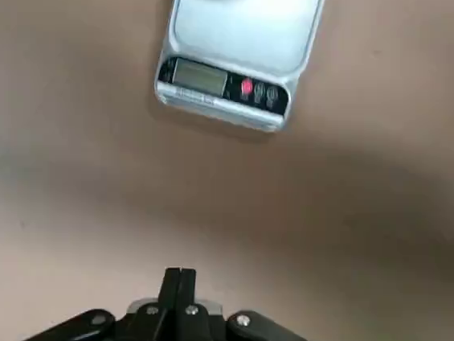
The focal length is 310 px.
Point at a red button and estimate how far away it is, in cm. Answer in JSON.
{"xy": [247, 87], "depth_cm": 32.7}
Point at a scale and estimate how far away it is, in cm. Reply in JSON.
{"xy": [239, 42], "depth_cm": 30.4}
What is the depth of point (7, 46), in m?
0.32
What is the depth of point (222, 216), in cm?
37.3
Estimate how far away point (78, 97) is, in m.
0.33
